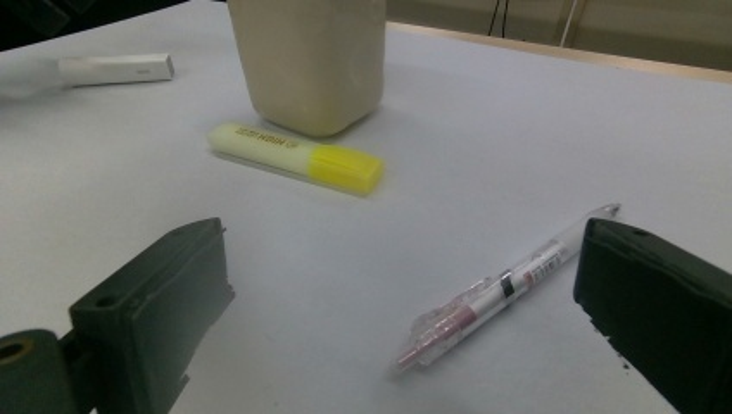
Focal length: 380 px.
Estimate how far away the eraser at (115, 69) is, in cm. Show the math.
True span ≈ 9.6 cm
Opposite edges: (59, 72), (173, 67)
Span in the image = √((173 - 59)² + (72 - 67)²) = 114 px
Depth = focal length × true span / span in the image = 380 × 9.6 / 114 = 32.0 cm
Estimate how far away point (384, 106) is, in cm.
29.9
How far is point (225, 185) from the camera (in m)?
0.23
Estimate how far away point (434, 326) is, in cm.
14.6
